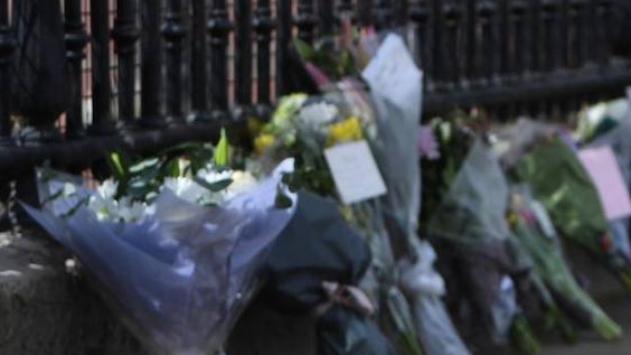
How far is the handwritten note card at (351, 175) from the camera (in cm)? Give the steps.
Opposite edges: (343, 142), (365, 201)
Actual size ≈ 18.1 cm
Apparent size = √((365 - 343)² + (201 - 142)²) = 63 px
Focal length ≈ 4460 px
Distance from the camera = focal length · actual size / apparent size = 4460 · 18.1 / 63 = 1281.4 cm
